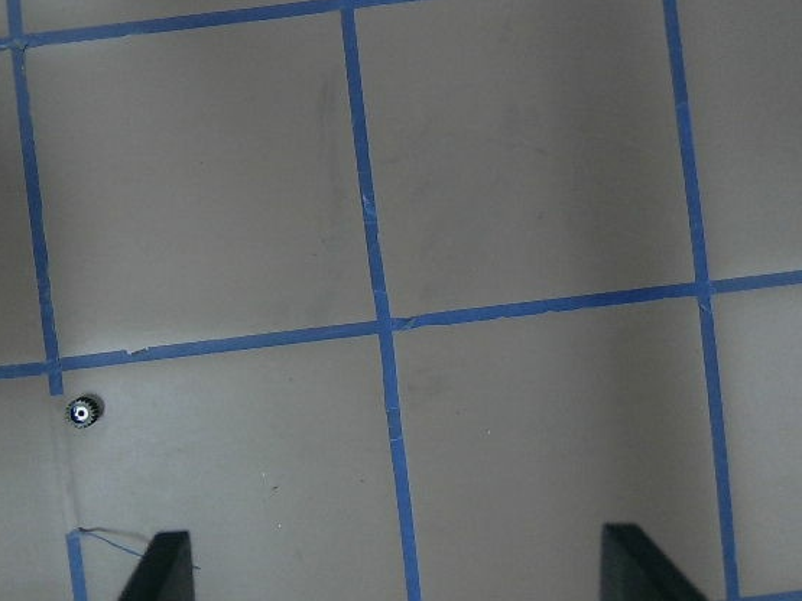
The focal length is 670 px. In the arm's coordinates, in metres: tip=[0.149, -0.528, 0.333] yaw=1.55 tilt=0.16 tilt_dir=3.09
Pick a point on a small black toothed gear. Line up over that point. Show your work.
Small black toothed gear: pixel (84, 409)
Spot straight below the gripper: (359, 401)
Gap right in the image ≈ -0.201 m
Gap up in the image ≈ -0.001 m
Image right, in the arm's axes = (cos(yaw), sin(yaw)) = (cos(1.55), sin(1.55)) = (0.021, 1.000)
Image up, in the arm's axes = (-sin(yaw), cos(yaw)) = (-1.000, 0.021)
Move = gap right × image right + gap up × image up = -0.201 × (0.021, 1.000) + (-0.001) × (-1.000, 0.021) = (-0.003, -0.201) m
Goal = tip + move = (0.149, -0.528) + (-0.003, -0.201) = (0.146, -0.729) m
Length of the move = √((-0.003)² + (-0.201)²) = 0.201 m
Lined up before moving (within 0.02 m)? 0.201 ≥ 0.02, so no
